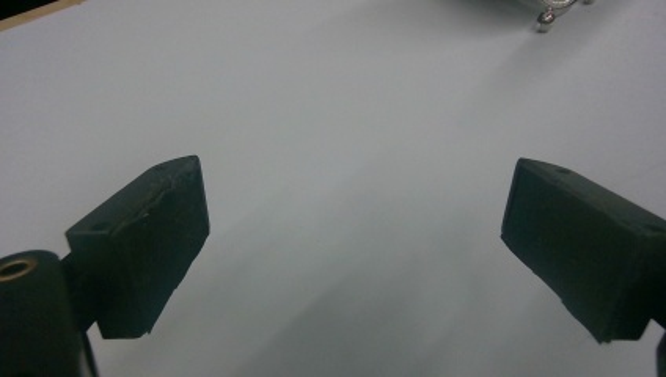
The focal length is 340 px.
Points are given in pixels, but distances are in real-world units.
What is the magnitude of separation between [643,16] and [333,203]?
10.02 inches

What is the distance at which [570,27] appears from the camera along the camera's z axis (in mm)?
230

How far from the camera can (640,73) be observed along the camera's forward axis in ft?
0.63

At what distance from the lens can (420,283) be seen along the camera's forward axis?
0.13 m

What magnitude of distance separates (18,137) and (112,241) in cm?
20.7

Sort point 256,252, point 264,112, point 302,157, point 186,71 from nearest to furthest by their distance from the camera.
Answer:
1. point 256,252
2. point 302,157
3. point 264,112
4. point 186,71

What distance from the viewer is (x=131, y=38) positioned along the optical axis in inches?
10.64

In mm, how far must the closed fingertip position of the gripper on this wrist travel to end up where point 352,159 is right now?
61

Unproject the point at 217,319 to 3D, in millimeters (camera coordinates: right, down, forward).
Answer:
(-42, 47, 123)

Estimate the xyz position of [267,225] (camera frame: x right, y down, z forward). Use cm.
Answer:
(-2.8, 1.6, 14.7)

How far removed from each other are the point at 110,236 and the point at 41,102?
231 mm

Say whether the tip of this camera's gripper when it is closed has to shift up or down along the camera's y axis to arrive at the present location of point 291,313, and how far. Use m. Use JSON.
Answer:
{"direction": "down", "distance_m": 0.049}

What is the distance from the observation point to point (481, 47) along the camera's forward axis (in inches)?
8.75

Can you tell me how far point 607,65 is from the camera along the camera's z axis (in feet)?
0.66

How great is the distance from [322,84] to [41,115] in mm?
178

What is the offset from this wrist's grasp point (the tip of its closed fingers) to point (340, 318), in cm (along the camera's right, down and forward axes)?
(-0.2, 5.0, 1.2)

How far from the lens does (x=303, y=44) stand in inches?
9.54

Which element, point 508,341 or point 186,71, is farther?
point 186,71

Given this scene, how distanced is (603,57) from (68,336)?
276 millimetres

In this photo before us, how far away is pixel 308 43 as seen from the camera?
244mm

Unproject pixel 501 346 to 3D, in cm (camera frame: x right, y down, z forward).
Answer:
(5.5, 5.1, 11.0)

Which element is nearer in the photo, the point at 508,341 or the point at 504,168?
the point at 508,341

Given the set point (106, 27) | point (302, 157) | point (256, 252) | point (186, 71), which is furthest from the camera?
point (106, 27)

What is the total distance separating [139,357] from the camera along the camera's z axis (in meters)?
0.12

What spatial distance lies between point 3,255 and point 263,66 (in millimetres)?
168

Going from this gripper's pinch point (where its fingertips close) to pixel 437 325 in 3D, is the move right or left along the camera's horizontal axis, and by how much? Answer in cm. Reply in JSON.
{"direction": "right", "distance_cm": 3.1}

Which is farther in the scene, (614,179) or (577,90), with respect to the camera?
(577,90)
